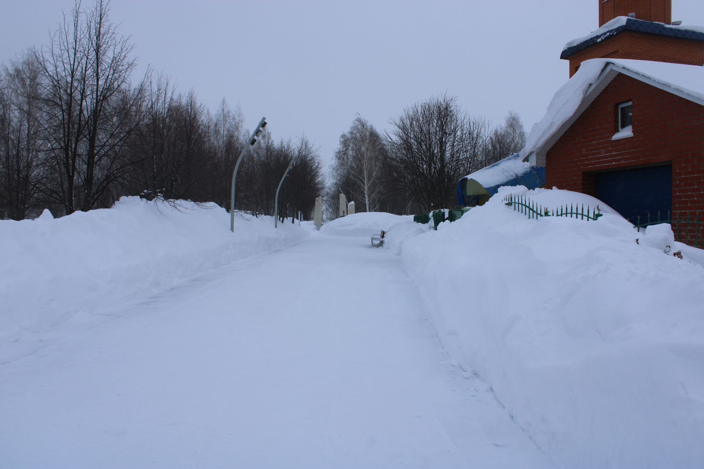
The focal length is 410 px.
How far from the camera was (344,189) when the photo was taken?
59.5 meters

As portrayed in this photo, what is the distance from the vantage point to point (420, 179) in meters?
24.4

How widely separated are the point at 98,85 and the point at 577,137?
41.3 feet

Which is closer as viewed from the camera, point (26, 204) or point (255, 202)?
point (26, 204)

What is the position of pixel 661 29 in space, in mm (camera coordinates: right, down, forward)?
(10486, -6934, 13969)

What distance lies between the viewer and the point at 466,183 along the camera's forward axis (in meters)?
19.5

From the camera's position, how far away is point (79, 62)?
10438 millimetres

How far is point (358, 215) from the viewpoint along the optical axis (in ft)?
124

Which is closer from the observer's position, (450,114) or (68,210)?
(68,210)

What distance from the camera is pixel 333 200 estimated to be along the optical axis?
68.1m

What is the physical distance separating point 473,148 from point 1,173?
77.7ft

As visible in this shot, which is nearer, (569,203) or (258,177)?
(569,203)

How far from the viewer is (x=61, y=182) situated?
10.8 metres

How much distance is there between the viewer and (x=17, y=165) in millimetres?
15359

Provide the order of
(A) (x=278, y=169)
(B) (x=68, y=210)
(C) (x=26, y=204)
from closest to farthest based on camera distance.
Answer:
(B) (x=68, y=210) → (C) (x=26, y=204) → (A) (x=278, y=169)

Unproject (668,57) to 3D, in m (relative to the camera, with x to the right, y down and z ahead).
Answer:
(11.12, -6.21, 14.47)

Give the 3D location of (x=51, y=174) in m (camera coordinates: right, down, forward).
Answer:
(-8.55, -1.71, 11.73)

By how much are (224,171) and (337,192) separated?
134 ft

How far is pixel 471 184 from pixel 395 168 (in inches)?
316

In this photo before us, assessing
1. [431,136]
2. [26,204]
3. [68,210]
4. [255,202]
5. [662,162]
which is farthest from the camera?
[255,202]

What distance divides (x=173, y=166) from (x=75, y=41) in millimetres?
6048

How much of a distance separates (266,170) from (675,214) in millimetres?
24186

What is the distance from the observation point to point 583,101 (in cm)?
1048
